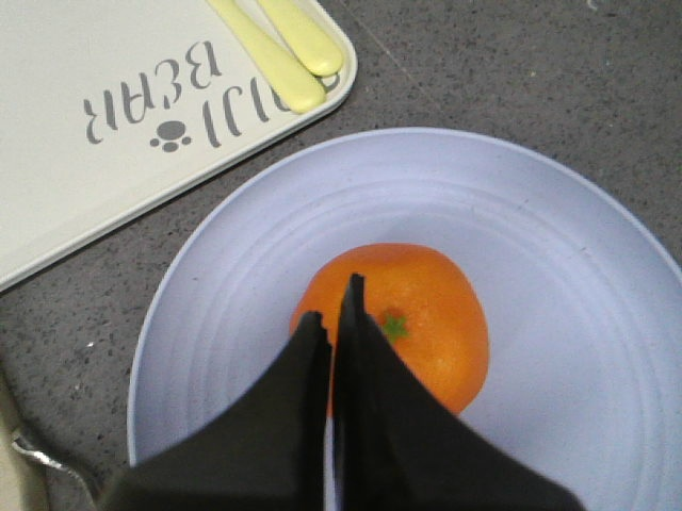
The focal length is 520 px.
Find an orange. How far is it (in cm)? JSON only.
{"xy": [420, 297], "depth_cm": 17.7}
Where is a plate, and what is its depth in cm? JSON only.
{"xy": [579, 287], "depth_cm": 23.3}
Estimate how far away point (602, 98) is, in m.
0.28
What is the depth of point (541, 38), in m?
0.30
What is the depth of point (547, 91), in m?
0.29
